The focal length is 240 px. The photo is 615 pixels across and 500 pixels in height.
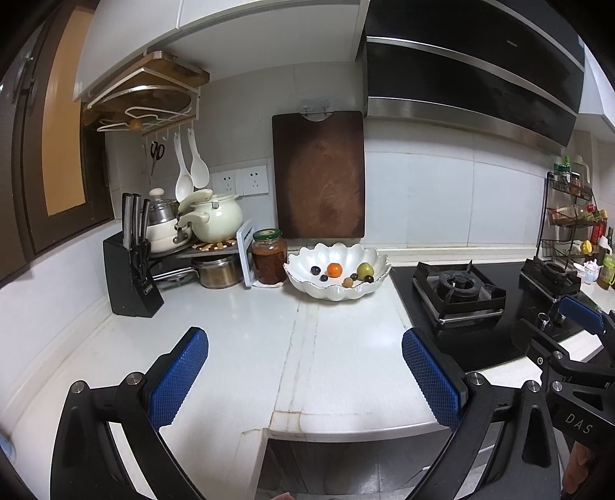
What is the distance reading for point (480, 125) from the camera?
1.529 feet

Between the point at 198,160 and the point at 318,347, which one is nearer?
the point at 318,347

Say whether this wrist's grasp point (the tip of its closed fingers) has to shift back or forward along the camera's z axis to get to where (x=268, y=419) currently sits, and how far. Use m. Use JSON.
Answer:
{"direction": "forward", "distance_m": 0.155}

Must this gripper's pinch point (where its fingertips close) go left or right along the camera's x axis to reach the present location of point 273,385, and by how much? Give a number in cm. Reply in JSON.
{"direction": "left", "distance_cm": 5.0}

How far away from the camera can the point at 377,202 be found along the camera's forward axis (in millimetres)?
696

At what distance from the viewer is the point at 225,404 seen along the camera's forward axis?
1.011 ft

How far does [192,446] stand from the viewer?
0.748ft

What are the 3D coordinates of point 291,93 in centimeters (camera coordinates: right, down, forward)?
(-3.9, -50.7, 58.2)

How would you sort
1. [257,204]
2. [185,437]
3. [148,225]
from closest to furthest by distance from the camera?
[185,437], [148,225], [257,204]

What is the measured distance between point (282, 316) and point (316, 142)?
483mm

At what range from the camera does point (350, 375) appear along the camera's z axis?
1.171ft

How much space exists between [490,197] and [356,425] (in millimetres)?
835

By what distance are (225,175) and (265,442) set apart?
28.49 inches

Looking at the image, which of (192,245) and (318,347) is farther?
(192,245)

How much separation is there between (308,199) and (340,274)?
240 millimetres

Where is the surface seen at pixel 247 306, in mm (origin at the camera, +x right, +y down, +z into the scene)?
(-143, 115, 577)

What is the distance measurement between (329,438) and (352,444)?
4.3cm

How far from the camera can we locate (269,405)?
0.311 metres

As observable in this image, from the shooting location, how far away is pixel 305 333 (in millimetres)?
469

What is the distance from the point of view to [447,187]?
0.644 metres

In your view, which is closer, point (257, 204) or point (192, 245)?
point (192, 245)

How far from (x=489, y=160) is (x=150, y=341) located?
3.769ft

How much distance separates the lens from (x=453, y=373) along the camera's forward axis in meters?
0.069

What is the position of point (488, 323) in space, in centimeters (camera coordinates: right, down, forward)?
(41.7, 14.1, 39.9)

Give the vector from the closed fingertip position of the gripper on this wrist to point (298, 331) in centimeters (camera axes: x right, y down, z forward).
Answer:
(-1.3, 11.2, 34.6)

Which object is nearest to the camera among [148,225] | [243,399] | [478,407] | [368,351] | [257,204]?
[478,407]

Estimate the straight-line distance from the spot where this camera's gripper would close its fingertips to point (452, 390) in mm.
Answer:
87
